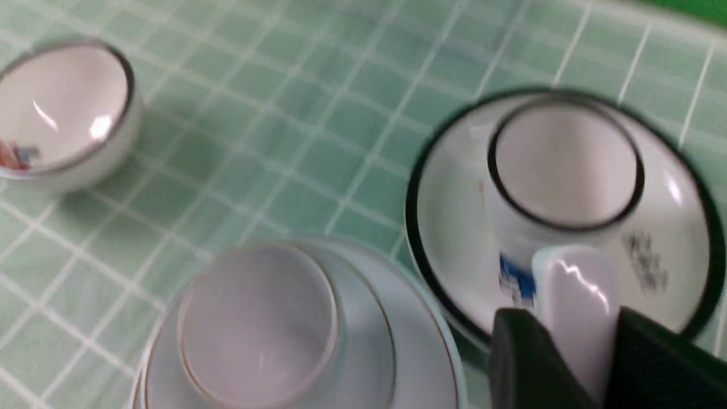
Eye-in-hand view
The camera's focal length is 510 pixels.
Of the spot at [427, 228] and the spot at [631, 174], the spot at [631, 174] is higher.
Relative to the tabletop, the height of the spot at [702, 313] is 20mm.
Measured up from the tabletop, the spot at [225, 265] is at 57mm.
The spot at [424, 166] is 22mm above the tabletop.
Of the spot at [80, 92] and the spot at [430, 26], the spot at [80, 92] is higher.
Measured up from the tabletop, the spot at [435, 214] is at 17mm.
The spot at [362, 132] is 0mm above the tabletop.
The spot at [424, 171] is 21mm above the tabletop.
